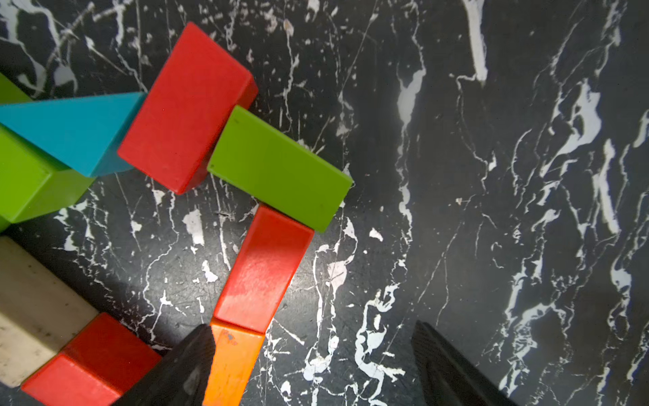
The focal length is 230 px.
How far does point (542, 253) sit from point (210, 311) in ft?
0.803

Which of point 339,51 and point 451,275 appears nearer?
point 339,51

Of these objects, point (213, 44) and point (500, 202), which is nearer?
point (213, 44)

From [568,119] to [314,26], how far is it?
0.173 metres

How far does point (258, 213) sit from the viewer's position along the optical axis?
0.107 meters

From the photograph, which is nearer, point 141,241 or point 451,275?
point 141,241

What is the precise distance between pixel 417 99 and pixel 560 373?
0.273 m

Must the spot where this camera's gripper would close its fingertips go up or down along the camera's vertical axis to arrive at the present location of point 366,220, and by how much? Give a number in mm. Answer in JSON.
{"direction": "up", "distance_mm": 42}

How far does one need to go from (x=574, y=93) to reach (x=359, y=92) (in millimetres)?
144

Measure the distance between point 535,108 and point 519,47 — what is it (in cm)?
3.7

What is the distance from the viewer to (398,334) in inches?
6.80

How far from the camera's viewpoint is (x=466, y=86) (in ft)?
0.444

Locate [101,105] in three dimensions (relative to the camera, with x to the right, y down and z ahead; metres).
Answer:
(-0.084, -0.037, 0.088)

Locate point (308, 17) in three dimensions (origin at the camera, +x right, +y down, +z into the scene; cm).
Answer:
(-0.4, -8.9, 11.6)

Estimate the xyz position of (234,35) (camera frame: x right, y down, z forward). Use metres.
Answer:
(-0.041, -0.079, 0.114)

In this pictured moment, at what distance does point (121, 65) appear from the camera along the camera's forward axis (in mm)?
111

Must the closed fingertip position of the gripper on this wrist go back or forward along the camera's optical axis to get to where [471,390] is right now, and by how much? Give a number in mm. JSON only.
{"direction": "back", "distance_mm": 36}

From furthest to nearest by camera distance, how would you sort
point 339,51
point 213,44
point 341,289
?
point 341,289, point 339,51, point 213,44

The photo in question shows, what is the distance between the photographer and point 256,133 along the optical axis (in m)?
0.097

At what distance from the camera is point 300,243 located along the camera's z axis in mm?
113

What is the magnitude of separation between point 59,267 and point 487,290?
283 millimetres

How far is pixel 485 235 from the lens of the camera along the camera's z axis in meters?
0.162

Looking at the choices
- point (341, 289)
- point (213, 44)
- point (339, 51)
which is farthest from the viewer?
point (341, 289)

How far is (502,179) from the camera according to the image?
0.503ft

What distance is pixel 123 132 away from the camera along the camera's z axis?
94mm

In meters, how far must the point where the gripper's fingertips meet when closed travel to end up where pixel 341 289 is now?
0.063

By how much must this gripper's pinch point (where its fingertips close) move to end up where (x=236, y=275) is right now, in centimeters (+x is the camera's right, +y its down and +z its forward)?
(-4.4, -1.9, 1.7)
